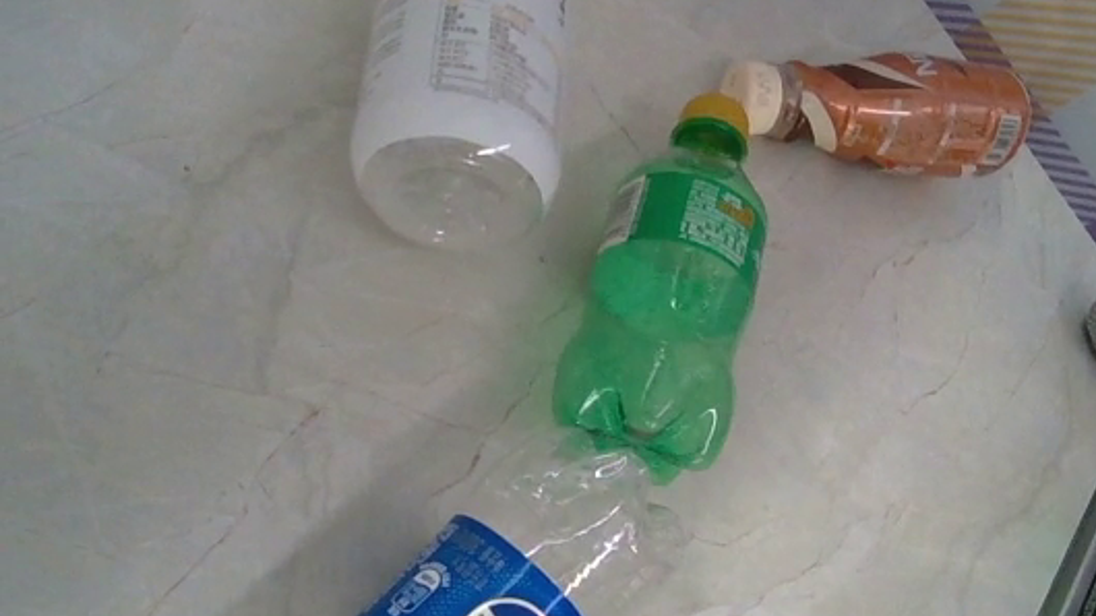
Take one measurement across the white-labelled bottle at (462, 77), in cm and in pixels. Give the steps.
Actual size: about 6.0 cm
Edge pixels: (364, 72), (560, 82)
Size in the image = sqrt((560 - 364)^2 + (82 - 72)^2) = 196 px
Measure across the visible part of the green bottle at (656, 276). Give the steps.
Actual size: about 5.9 cm
Edge pixels: (595, 256), (751, 307)
Size in the image = sqrt((751 - 595)^2 + (307 - 256)^2) = 164 px
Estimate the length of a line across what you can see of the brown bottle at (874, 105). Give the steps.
Actual size: about 5.1 cm
Edge pixels: (869, 163), (879, 54)
Size in the image = sqrt((879 - 869)^2 + (163 - 54)^2) = 109 px
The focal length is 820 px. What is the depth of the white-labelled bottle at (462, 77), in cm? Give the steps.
Distance from the camera = focal length * actual size / size in the image = 820 * 6.0 / 196 = 25.1 cm
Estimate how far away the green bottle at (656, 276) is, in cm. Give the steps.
Distance from the camera = focal length * actual size / size in the image = 820 * 5.9 / 164 = 29.5 cm
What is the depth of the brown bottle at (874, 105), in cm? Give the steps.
Distance from the camera = focal length * actual size / size in the image = 820 * 5.1 / 109 = 38.4 cm
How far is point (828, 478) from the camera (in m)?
0.36
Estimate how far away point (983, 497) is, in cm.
40.7
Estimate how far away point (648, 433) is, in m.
0.26
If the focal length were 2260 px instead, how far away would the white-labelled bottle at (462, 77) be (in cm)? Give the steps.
Distance from the camera = focal length * actual size / size in the image = 2260 * 6.0 / 196 = 69.2 cm
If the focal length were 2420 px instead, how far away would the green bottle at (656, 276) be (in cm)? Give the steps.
Distance from the camera = focal length * actual size / size in the image = 2420 * 5.9 / 164 = 87.1 cm
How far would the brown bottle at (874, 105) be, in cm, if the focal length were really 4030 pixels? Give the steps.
Distance from the camera = focal length * actual size / size in the image = 4030 * 5.1 / 109 = 188.6 cm
